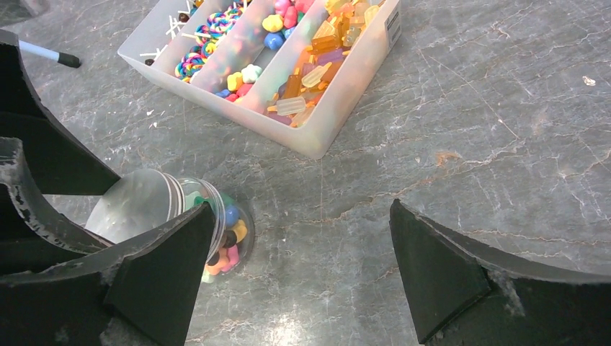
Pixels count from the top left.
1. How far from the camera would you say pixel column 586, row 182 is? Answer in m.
The depth is 0.218 meters.
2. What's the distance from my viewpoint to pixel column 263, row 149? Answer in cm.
31.8 centimeters or so.
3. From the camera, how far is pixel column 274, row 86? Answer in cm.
About 30.1 centimeters from the camera.
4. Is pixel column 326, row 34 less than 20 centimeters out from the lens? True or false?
False.
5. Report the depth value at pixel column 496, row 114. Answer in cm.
25.7 centimeters.
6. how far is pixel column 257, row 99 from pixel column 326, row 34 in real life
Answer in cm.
Somewhere around 9.6 centimeters.
